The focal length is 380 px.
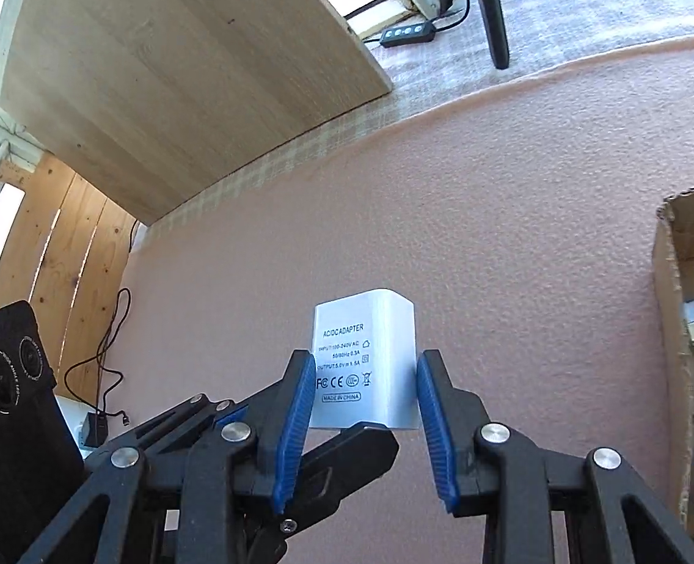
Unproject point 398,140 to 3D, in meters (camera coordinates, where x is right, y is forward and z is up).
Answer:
(0.043, 0.302, 0.120)

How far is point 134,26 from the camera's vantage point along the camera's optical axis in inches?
11.29

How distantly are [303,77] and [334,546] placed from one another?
40.6 cm

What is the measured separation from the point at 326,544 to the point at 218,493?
22.4 centimetres

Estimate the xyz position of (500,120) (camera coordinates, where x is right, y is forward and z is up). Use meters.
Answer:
(0.112, 0.241, 0.118)

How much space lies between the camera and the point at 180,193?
546 millimetres

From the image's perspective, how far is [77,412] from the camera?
0.559 metres

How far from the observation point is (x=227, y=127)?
0.409 metres

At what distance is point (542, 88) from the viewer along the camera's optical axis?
0.732 feet

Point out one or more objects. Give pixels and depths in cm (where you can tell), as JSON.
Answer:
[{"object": "wooden board", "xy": [179, 24], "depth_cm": 28.6}, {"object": "open cardboard box", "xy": [668, 299]}]

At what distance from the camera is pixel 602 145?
0.185 meters

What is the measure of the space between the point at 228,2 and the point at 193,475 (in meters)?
0.364

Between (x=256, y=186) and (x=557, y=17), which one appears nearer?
(x=557, y=17)

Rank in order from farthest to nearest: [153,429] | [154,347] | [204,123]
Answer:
[154,347] > [204,123] > [153,429]

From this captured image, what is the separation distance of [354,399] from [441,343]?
0.127m

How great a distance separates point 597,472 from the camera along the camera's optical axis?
2.09 inches

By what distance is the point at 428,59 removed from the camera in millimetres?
315

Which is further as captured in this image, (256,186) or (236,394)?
(256,186)
